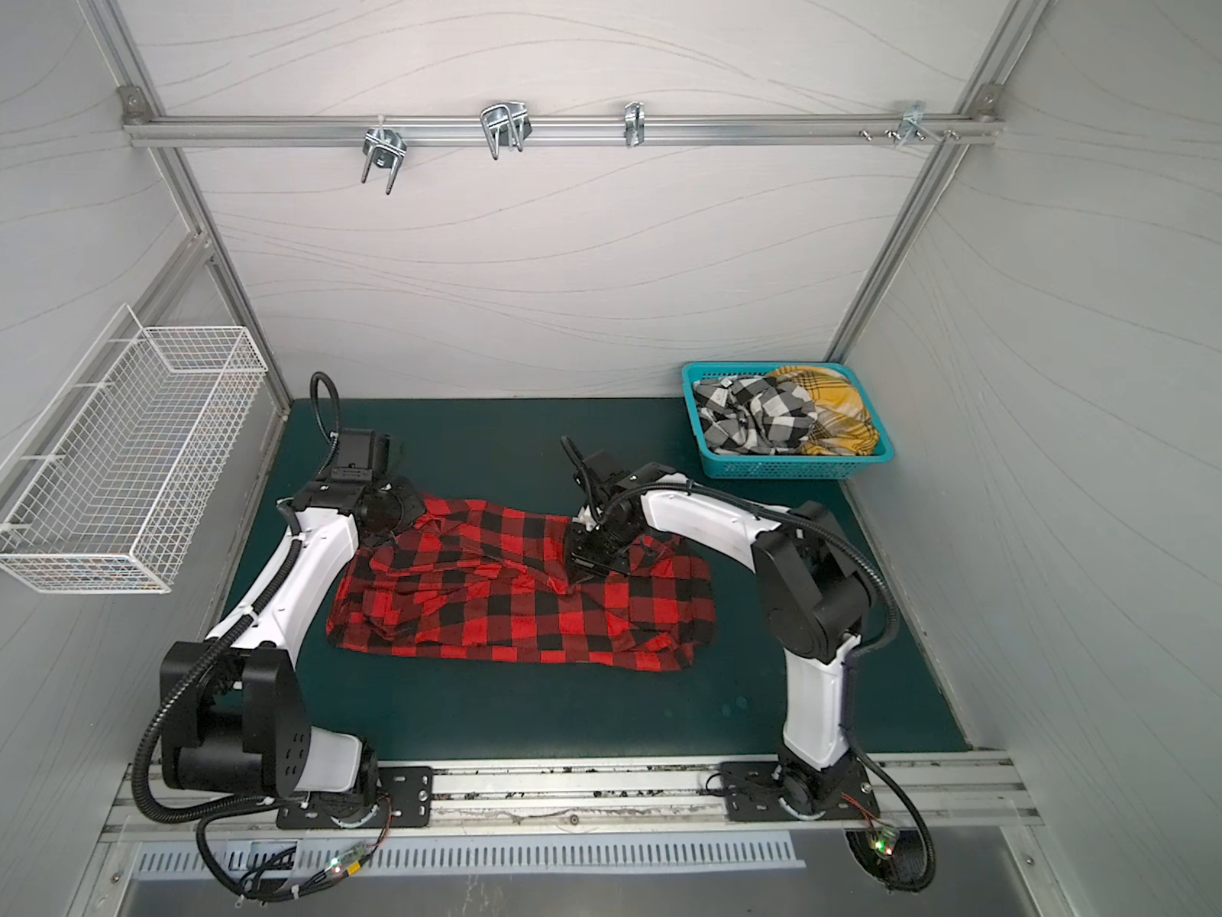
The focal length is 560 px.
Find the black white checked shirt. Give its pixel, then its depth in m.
(741, 414), 1.116 m
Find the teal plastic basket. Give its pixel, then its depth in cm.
(782, 421), 106.1 cm
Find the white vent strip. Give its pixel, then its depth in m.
(269, 863), 0.719 m
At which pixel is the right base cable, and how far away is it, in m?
(891, 884), 0.686 m
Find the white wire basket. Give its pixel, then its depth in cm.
(111, 488), 69.7 cm
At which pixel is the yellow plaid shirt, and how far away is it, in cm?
(842, 424), 105.3 cm
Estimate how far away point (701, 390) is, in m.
1.164
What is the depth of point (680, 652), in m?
0.860
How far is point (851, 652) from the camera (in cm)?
55.0
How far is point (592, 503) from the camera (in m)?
0.806
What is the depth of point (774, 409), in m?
1.077
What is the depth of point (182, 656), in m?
0.426
